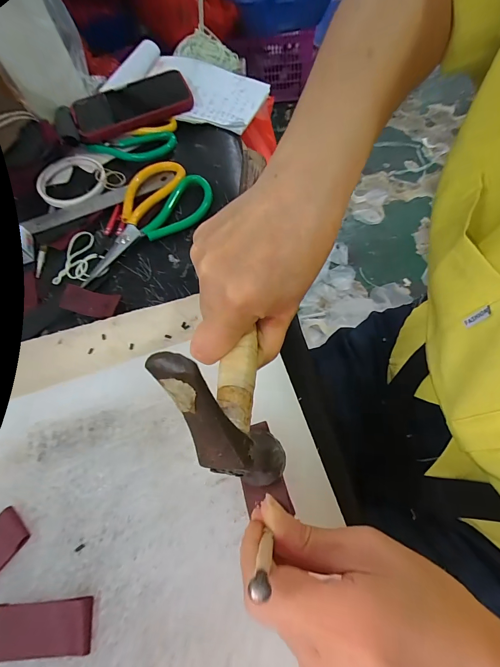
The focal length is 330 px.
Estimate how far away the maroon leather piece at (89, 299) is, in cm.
34.4
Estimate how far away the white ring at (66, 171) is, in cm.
42.9
